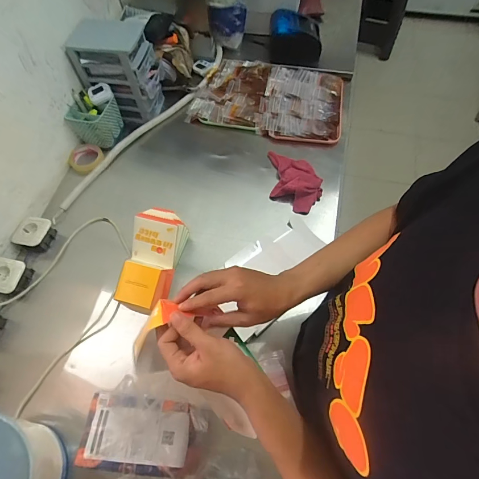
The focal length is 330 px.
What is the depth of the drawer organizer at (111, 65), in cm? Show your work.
Edge pixels: (131, 19), (132, 122)
True size ≈ 31.2 cm
Apparent size = sqrt((132 - 131)^2 + (122 - 19)^2) = 103 px
Depth = focal length * true size / apparent size = 330 * 31.2 / 103 = 100.0 cm
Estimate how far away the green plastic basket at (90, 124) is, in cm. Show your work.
Edge pixels: (65, 122), (123, 122)
True size ≈ 18.0 cm
Apparent size = 123 - 65 = 58 px
Depth = focal length * true size / apparent size = 330 * 18.0 / 58 = 102.4 cm
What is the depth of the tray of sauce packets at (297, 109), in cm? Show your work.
Edge pixels: (261, 104), (342, 104)
True size ≈ 26.5 cm
Apparent size = 342 - 261 = 81 px
Depth = focal length * true size / apparent size = 330 * 26.5 / 81 = 108.0 cm
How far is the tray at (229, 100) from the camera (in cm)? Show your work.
Edge pixels: (187, 113), (257, 123)
True size ≈ 24.4 cm
Apparent size = sqrt((257 - 187)^2 + (123 - 113)^2) = 71 px
Depth = focal length * true size / apparent size = 330 * 24.4 / 71 = 113.4 cm
